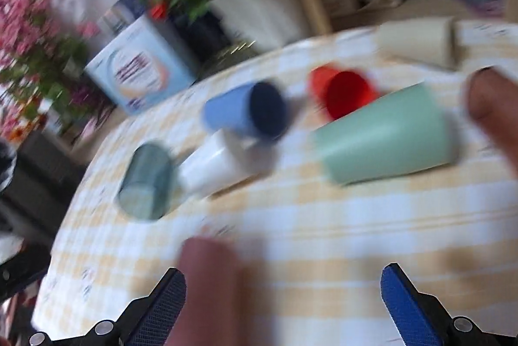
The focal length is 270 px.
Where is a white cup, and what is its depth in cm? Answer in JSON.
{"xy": [221, 164], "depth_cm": 26.0}
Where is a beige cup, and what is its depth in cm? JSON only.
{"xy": [424, 39], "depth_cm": 25.0}
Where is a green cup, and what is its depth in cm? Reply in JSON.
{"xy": [399, 134], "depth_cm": 18.3}
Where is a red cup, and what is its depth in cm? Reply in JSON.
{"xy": [342, 91], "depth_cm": 26.1}
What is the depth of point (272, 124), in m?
0.309
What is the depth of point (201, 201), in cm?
31.6
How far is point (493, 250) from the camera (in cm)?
15.7
